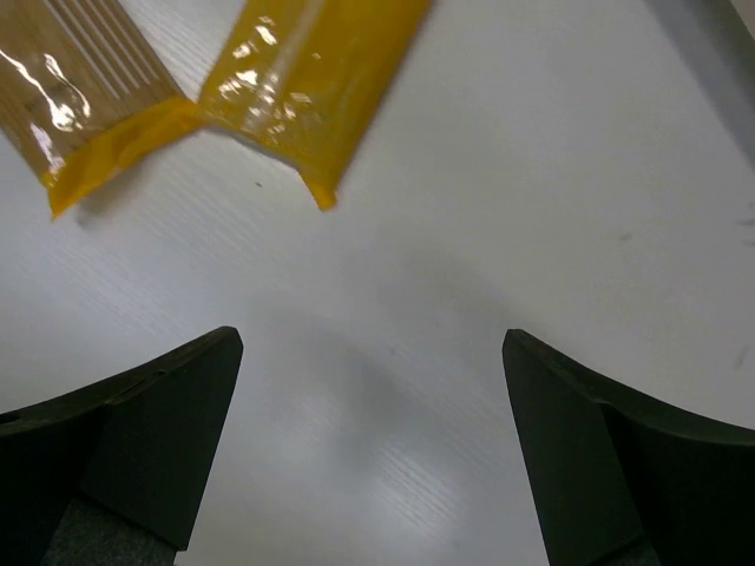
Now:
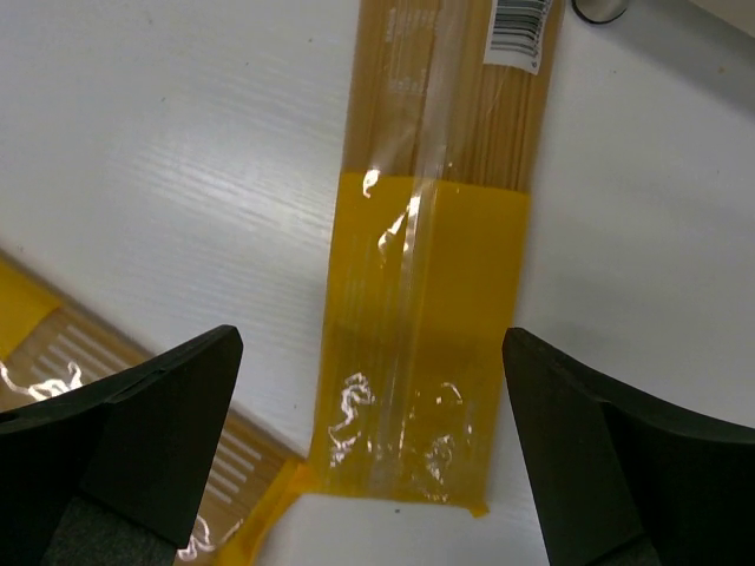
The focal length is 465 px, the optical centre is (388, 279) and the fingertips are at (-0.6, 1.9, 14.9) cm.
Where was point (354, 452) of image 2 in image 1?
[242, 83]
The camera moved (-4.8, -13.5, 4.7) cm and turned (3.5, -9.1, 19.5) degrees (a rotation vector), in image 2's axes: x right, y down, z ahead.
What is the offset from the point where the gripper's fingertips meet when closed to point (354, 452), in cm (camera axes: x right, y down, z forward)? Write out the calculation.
Match in image 1: (242, 83)
Lens distortion: small
Without the rotation = (242, 83) rotated by (-3.5, 9.1, -19.5) degrees = (273, 167)
Parallax in y = 167 − 452 = -285 px
Pixels from centre = 167 − 279 = -112 px
Depth = (focal length × move down − pixels from centre × move ahead) / parallax = (465 × (-13.5) − (-112) × 4.7) / (-285) = (-6277.5 − (-526.4)) / (-285) = -5751.1 / (-285) = 20.2 cm
Right of the camera = (x − centre x) × depth / focal length = (354 − 388) × 20.2 / 465 = -1.5 cm
Down from the camera = (y − centre y) × depth / focal length = (452 − 279) × 20.2 / 465 = 7.5 cm
Offset = (right, down, depth) − fingertips = (-1.5, 7.5, 20.2) − (-0.6, 1.9, 14.9) = (-0.9, 5.6, 5.3) cm
Between the fingers? no
